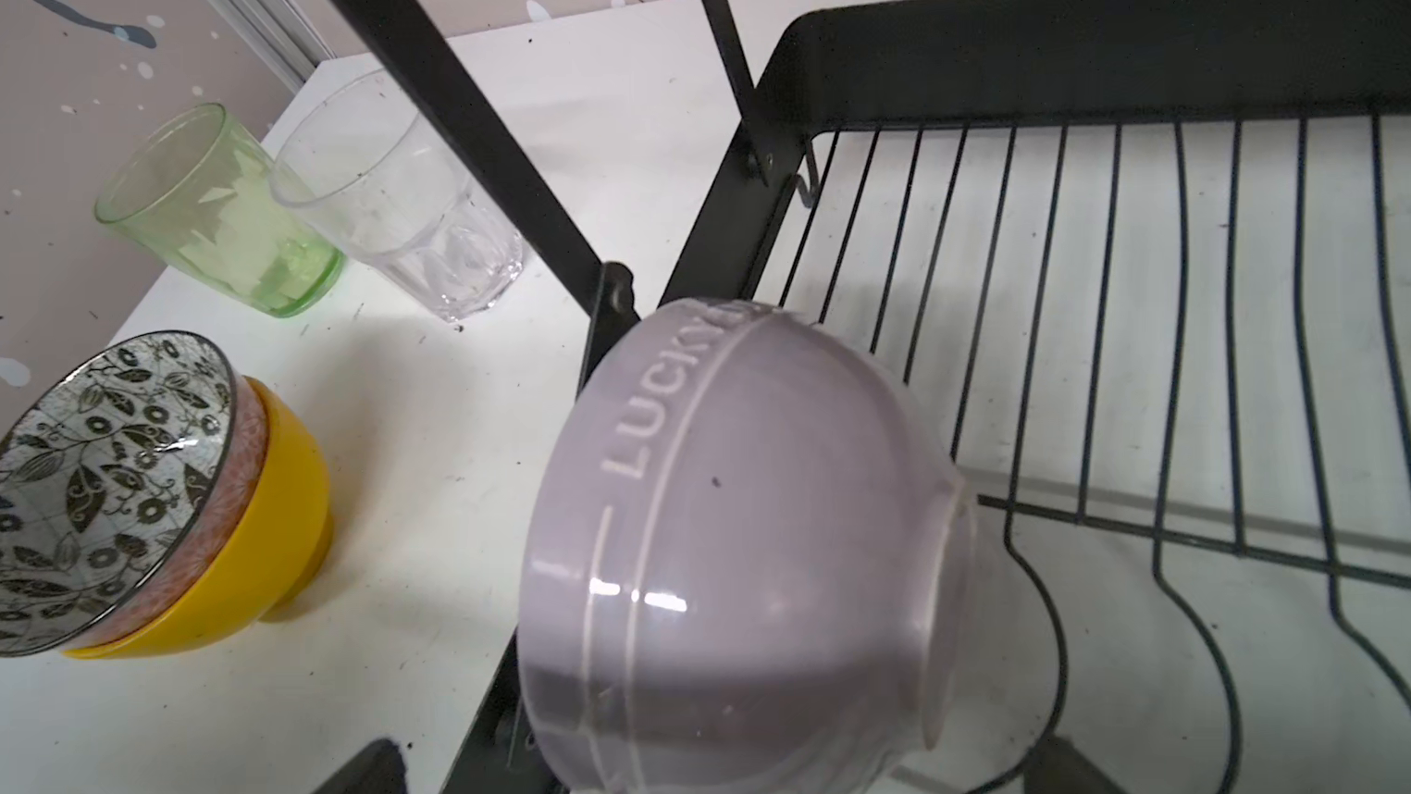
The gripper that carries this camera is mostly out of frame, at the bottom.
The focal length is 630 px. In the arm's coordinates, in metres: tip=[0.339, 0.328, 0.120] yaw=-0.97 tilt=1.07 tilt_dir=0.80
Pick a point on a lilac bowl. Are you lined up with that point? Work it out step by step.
Lilac bowl: at (746, 559)
Where the gripper would land if lowered vertically: (729, 773)
Offset right in the picture ≈ 0.009 m
Offset up in the picture ≈ 0.028 m
Picture right, in the arm's axes = (cos(yaw), sin(yaw)) = (cos(-0.97), sin(-0.97)) = (0.565, -0.825)
Picture up, in the arm's axes = (-sin(yaw), cos(yaw)) = (0.825, 0.565)
Move = offset right × picture right + offset up × picture up = 0.009 × (0.565, -0.825) + 0.028 × (0.825, 0.565) = (0.028, 0.008) m
Target = tip + move = (0.339, 0.328) + (0.028, 0.008) = (0.367, 0.336) m
Distance to move = √(0.028² + 0.008²) = 0.029 m
Lined up (within 0.02 m)? 0.029 ≥ 0.02, so no
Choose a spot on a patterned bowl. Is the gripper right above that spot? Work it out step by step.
Patterned bowl: at (92, 483)
Where the gripper would land if lowered vertically: (729, 773)
Offset right in the picture ≈ -0.296 m
Offset up in the picture ≈ 0.112 m
Picture right, in the arm's axes = (cos(yaw), sin(yaw)) = (cos(-0.97), sin(-0.97)) = (0.565, -0.825)
Picture up, in the arm's axes = (-sin(yaw), cos(yaw)) = (0.825, 0.565)
Move = offset right × picture right + offset up × picture up = -0.296 × (0.565, -0.825) + 0.112 × (0.825, 0.565) = (-0.075, 0.307) m
Target = tip + move = (0.339, 0.328) + (-0.075, 0.307) = (0.264, 0.635) m
Distance to move = √((-0.075)² + 0.307²) = 0.316 m
Lined up (within 0.02 m)? 0.316 ≥ 0.02, so no
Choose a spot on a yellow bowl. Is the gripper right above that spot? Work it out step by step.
Yellow bowl: at (283, 520)
Where the gripper would land if lowered vertically: (729, 773)
Offset right in the picture ≈ -0.203 m
Offset up in the picture ≈ 0.092 m
Picture right, in the arm's axes = (cos(yaw), sin(yaw)) = (cos(-0.97), sin(-0.97)) = (0.565, -0.825)
Picture up, in the arm's axes = (-sin(yaw), cos(yaw)) = (0.825, 0.565)
Move = offset right × picture right + offset up × picture up = -0.203 × (0.565, -0.825) + 0.092 × (0.825, 0.565) = (-0.039, 0.219) m
Target = tip + move = (0.339, 0.328) + (-0.039, 0.219) = (0.300, 0.547) m
Distance to move = √((-0.039)² + 0.219²) = 0.222 m
Lined up (within 0.02 m)? 0.222 ≥ 0.02, so no
